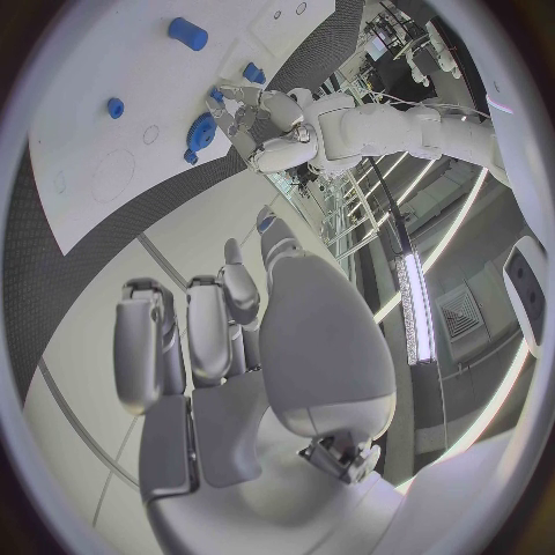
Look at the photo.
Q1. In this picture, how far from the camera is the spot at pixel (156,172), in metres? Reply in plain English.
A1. 0.196 m, roughly.

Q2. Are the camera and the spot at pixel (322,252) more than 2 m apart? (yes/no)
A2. No

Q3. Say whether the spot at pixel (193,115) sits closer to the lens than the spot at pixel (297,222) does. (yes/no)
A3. Yes

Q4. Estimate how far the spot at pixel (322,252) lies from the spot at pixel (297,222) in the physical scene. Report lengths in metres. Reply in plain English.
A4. Straight line: 0.283 m.

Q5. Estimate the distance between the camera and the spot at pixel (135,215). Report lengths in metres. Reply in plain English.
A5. It's about 0.216 m away.

